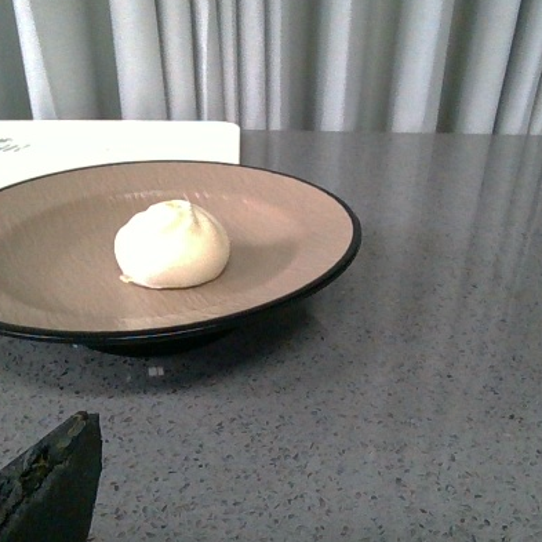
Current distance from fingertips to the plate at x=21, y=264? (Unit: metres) 0.24
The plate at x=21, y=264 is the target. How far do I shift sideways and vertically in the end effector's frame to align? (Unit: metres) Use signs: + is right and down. (-0.14, 0.06)
